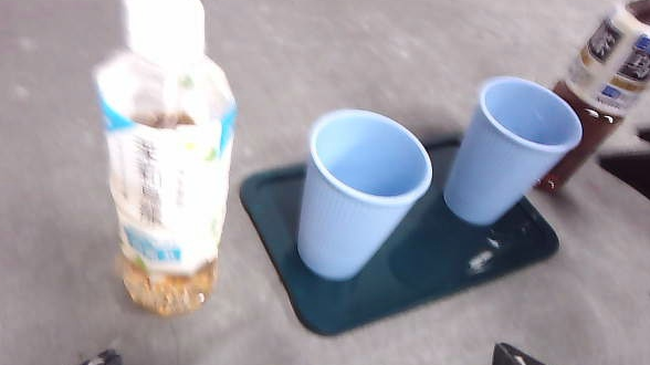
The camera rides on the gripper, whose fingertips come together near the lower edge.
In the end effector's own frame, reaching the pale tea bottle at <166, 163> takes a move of 6.7 cm left, 2.3 cm up and 12.7 cm forward.
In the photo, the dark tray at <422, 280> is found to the right of the gripper.
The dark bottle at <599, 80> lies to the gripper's right.
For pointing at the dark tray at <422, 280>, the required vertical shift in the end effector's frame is down.
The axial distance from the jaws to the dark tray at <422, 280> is 27.3 cm.
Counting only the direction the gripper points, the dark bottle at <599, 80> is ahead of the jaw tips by 32.8 cm.
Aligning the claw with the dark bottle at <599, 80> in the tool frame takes 23.7 cm right and 5.0 cm up.
